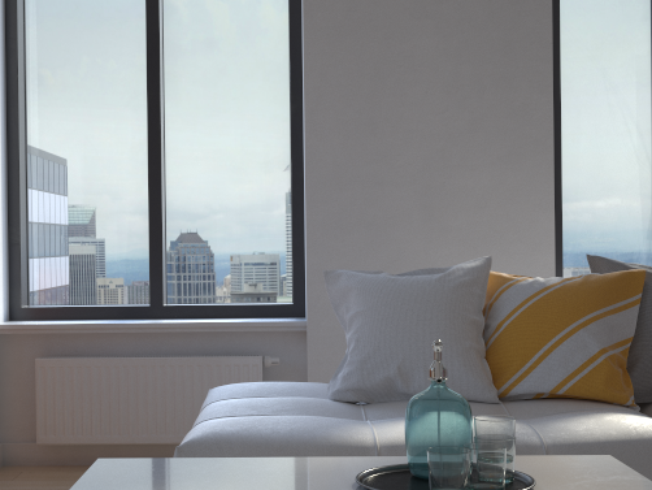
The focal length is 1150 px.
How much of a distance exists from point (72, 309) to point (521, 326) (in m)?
2.24

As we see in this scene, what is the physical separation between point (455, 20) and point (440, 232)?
85cm

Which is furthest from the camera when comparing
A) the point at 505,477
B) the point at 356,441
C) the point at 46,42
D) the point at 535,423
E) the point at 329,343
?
the point at 46,42

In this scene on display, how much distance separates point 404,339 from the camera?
348 centimetres

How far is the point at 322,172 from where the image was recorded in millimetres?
4679

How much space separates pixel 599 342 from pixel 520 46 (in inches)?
65.6

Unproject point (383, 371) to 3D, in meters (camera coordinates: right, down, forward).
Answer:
(0.17, 0.38, 3.47)

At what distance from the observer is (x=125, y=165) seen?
5.12 metres

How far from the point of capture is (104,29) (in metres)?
5.12

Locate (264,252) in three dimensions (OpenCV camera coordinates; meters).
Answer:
(-0.28, 0.04, 5.13)

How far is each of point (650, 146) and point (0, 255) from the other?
2.87 meters

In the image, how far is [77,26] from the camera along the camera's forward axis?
511 cm

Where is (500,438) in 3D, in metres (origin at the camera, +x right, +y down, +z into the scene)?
(0.32, 0.36, 2.15)

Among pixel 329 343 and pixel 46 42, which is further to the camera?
pixel 46 42

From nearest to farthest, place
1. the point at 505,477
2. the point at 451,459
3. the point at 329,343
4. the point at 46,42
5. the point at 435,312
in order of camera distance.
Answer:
the point at 451,459
the point at 505,477
the point at 435,312
the point at 329,343
the point at 46,42

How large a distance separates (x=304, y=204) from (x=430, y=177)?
57cm

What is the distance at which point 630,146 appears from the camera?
5.19 m

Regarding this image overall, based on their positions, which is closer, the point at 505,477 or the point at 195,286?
the point at 505,477

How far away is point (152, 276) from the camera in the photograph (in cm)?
499

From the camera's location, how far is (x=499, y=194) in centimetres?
470

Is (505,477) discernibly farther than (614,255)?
No

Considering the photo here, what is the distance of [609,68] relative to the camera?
519 centimetres

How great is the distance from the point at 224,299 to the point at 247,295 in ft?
0.35
